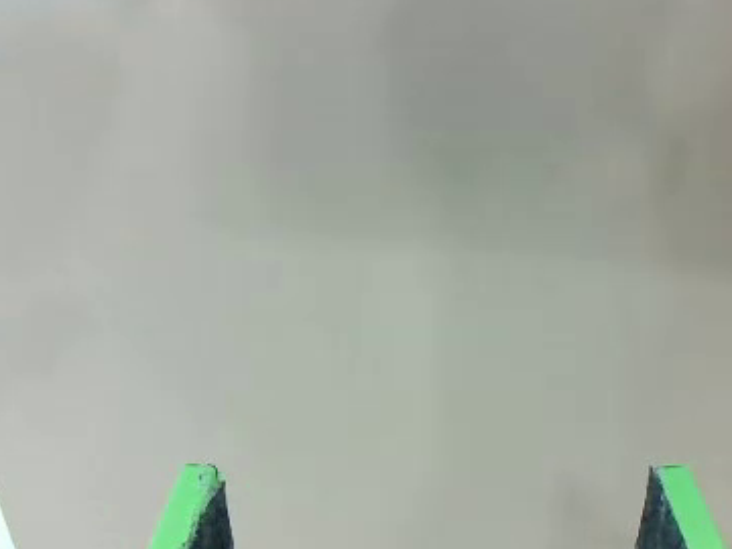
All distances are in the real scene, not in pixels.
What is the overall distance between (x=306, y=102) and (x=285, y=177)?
0.044m

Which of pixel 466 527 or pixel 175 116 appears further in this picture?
pixel 175 116

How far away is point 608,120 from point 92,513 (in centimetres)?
35.7

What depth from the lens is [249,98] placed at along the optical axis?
397 millimetres

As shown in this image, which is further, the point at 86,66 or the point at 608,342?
the point at 86,66

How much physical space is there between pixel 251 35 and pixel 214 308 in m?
0.155

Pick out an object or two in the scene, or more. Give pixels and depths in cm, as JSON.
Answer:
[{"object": "bare brown tabletop", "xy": [466, 194], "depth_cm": 38.5}]

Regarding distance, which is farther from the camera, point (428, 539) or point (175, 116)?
point (175, 116)

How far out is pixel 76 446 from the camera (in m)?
0.372

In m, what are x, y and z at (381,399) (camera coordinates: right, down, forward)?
(0.007, 0.063, 0.367)

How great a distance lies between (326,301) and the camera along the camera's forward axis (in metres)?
0.378

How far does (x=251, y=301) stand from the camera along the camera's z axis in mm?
381

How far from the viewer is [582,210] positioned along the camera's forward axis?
1.244ft

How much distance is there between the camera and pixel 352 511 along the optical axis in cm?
35.7

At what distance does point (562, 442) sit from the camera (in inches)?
14.04

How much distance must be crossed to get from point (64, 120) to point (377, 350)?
23.2cm

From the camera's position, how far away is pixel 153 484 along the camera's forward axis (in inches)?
14.39

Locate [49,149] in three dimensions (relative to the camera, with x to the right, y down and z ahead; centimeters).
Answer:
(-19.0, -7.5, 40.7)
